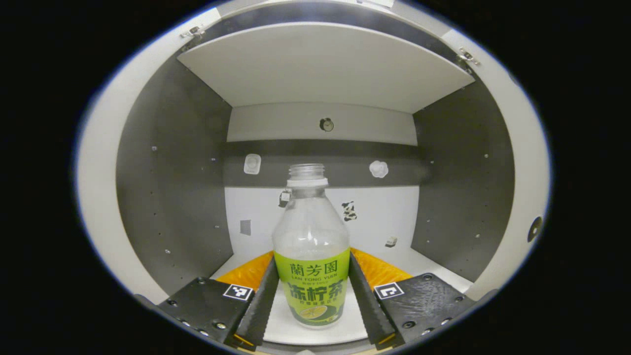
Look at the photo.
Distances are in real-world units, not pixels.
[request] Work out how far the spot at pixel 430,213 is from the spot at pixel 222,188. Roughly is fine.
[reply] Around 48 cm, point to point.
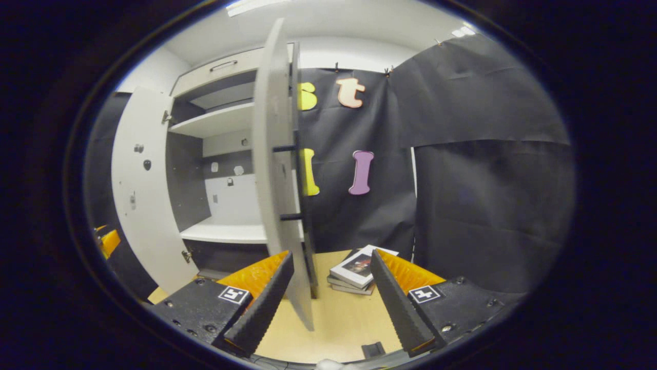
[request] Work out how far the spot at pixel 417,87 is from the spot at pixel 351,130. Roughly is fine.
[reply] Around 49 cm, point to point.
